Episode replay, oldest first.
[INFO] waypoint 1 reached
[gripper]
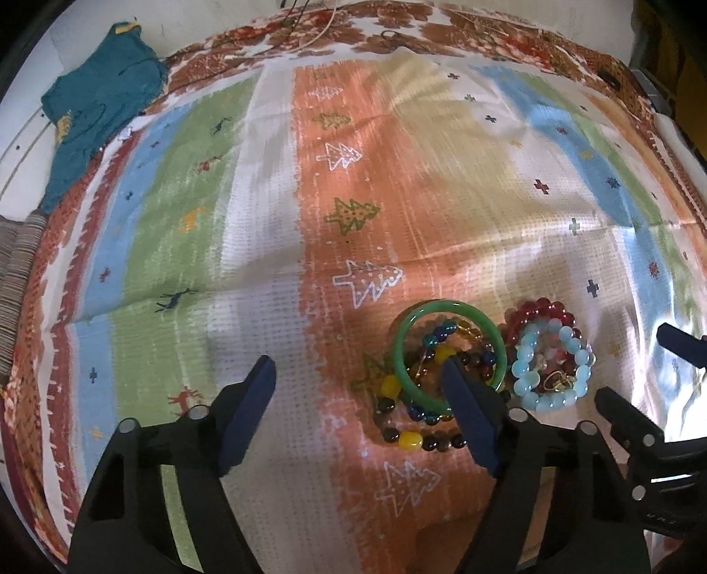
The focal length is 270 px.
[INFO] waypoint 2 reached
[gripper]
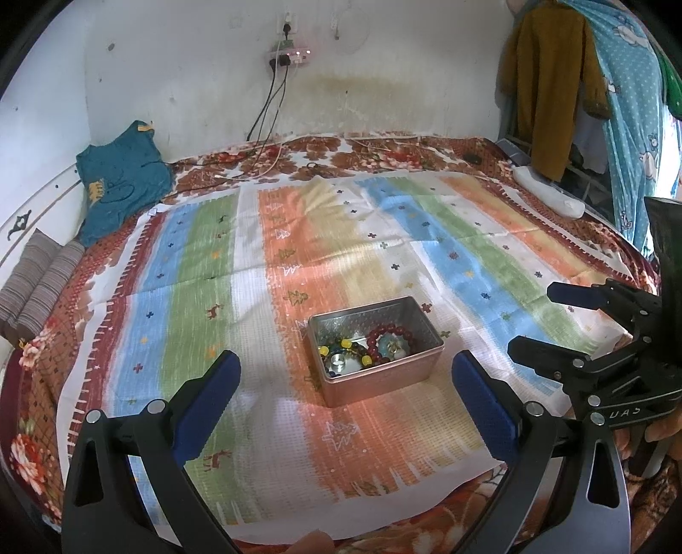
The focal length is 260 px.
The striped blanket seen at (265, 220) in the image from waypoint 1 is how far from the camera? Roughly 20 cm.
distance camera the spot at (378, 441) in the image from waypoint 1 The depth is 14 cm.
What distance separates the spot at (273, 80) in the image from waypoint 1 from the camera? 31 cm.
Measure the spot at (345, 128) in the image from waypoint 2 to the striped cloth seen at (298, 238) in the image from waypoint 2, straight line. Looks like 77 cm.
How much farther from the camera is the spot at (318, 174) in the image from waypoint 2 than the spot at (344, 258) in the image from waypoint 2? By about 37 cm.
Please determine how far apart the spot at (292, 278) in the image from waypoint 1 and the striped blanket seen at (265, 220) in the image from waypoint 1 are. About 7 cm.
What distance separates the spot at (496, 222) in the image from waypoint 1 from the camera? Estimated at 18 cm.
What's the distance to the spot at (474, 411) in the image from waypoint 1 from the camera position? Looks like 8 cm.
